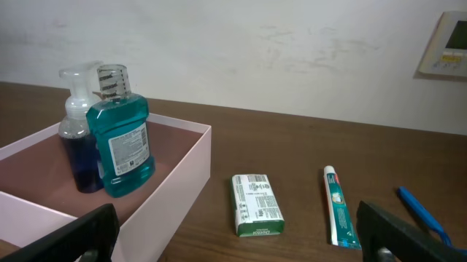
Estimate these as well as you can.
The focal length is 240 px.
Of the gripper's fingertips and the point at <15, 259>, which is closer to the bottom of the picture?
The point at <15, 259> is nearer the bottom of the picture than the gripper's fingertips.
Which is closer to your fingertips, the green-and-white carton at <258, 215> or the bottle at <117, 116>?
The green-and-white carton is nearer.
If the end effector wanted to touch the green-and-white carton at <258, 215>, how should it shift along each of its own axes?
It's 31 mm to the right, 138 mm down and 142 mm forward in the gripper's frame.
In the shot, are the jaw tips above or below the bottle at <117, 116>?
The jaw tips appear below the bottle at <117, 116> in the shot.
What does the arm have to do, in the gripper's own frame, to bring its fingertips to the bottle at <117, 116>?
The hand-frame displacement from the fingertips to the bottle at <117, 116> is 136 mm to the left, 30 mm down and 188 mm forward.
